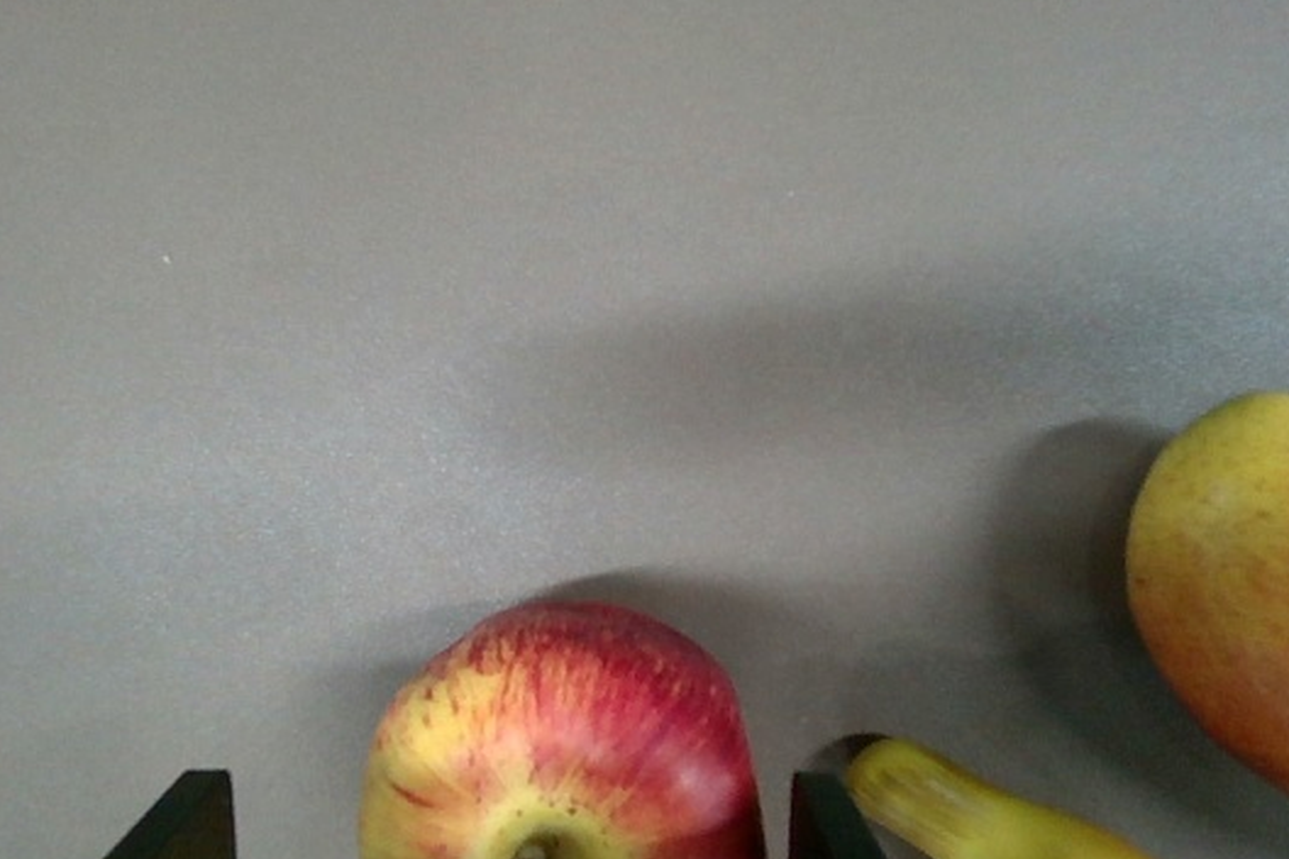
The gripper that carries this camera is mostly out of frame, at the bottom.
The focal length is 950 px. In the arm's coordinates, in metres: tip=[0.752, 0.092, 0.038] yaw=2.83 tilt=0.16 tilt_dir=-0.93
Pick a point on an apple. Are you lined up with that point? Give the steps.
Apple: pixel (560, 835)
Spot straight below the gripper: (512, 824)
Gap right in the picture ≈ 0.011 m
Gap up in the picture ≈ 0.007 m
Picture right, in the arm's axes = (cos(yaw), sin(yaw)) = (cos(2.83), sin(2.83)) = (-0.952, 0.307)
Picture up, in the arm's axes = (-sin(yaw), cos(yaw)) = (-0.307, -0.952)
Move = gap right * picture right + gap up * picture up = 0.011 * (-0.952, 0.307) + 0.007 * (-0.307, -0.952) = (-0.013, -0.003) m
Goal = tip + move = (0.752, 0.092) + (-0.013, -0.003) = (0.739, 0.089) m
Length of the move = sqrt((-0.013)^2 + (-0.003)^2) = 0.013 m
Lined up (within 0.02 m)? 0.013 < 0.02, so yes
